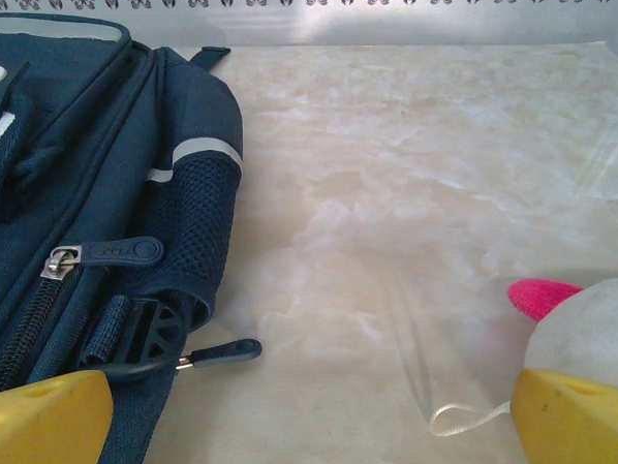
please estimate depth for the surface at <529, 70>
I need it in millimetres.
364 mm
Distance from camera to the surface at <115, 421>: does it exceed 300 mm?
Nope
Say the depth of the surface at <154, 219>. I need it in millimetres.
188 mm
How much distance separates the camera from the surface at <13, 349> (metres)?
0.132 m
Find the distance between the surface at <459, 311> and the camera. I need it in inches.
7.7 in
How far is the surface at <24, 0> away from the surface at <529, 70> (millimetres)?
499 mm
